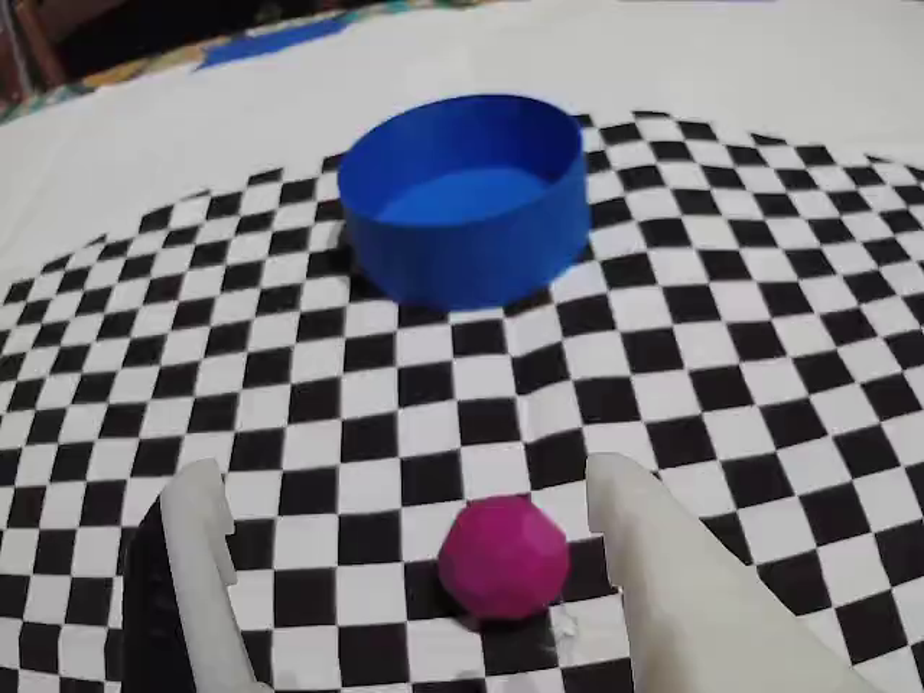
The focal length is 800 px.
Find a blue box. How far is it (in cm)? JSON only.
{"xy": [465, 197], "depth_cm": 35.4}
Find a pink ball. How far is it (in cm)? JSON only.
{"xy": [501, 556], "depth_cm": 18.7}
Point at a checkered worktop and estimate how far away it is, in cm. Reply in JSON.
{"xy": [750, 316], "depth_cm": 28.6}
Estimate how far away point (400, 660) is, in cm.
19.8
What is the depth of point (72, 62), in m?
0.701
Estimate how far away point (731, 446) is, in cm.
24.3
